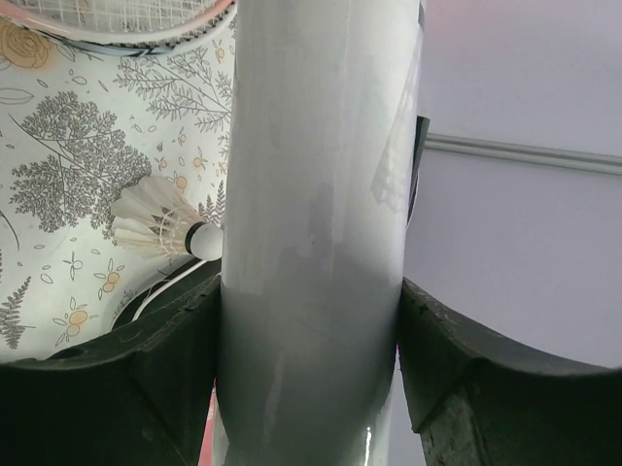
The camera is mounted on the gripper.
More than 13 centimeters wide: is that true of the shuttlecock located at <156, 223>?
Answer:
nope
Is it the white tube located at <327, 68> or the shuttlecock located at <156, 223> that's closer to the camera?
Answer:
white tube
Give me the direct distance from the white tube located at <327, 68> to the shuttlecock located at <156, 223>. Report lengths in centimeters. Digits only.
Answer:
21.1
